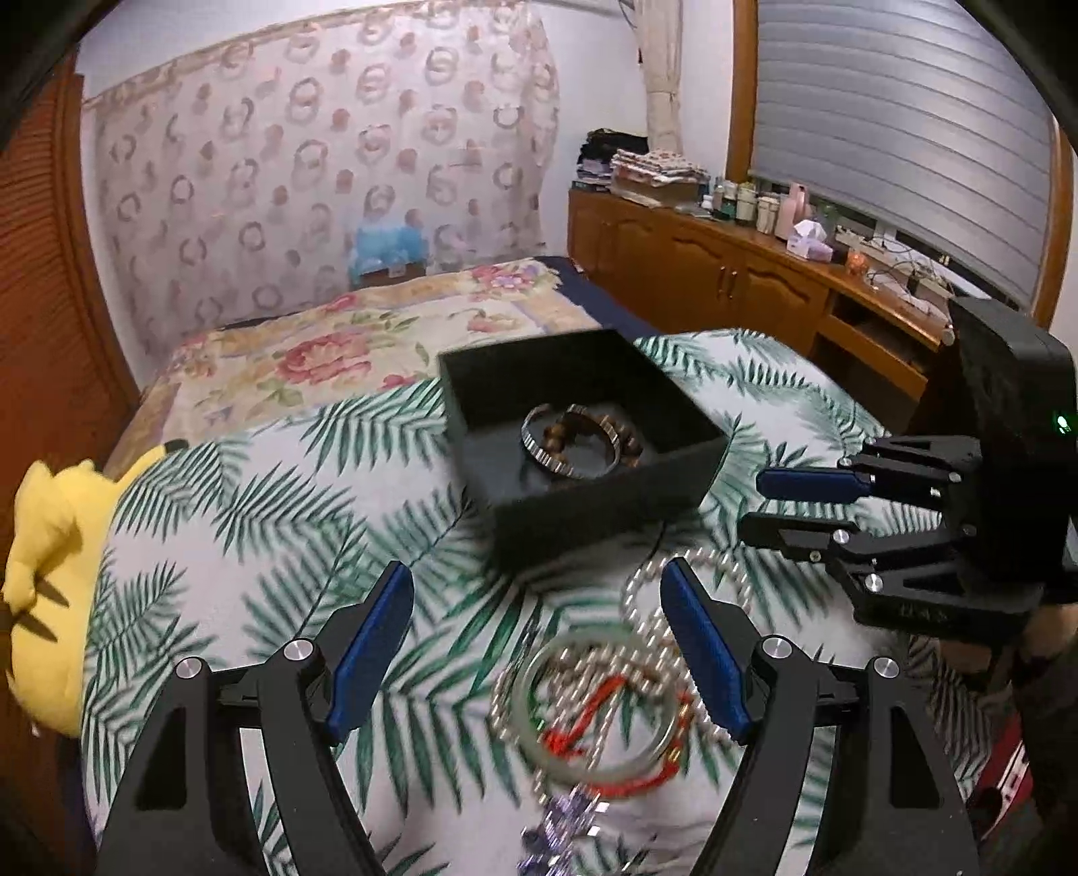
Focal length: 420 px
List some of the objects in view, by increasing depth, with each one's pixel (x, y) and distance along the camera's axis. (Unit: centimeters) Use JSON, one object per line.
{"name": "red cord bracelet", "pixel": [559, 743], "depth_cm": 13.1}
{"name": "black box", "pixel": [533, 515], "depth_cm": 17.6}
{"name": "silver bangle", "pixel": [544, 458], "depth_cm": 24.9}
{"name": "white tissue box", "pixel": [806, 248], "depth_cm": 98.7}
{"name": "pink bottle", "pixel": [794, 207], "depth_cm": 106.8}
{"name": "wooden cabinet", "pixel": [767, 297], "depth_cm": 113.1}
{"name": "blue tissue pack", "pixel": [373, 251], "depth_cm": 165.9}

